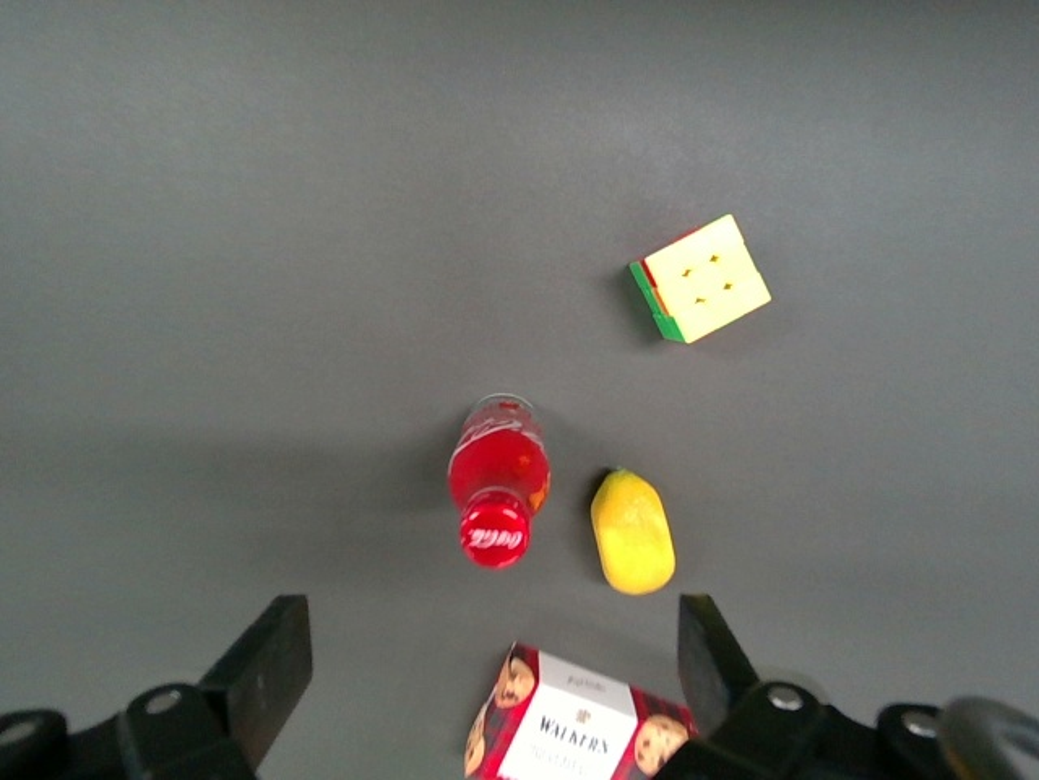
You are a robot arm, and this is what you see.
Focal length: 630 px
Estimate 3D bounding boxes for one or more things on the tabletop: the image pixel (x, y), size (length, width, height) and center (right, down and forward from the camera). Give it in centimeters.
- red bottle: [499, 476], [4.7, 4.4, 18.4], [-1.1, 3.4, 33.7] cm

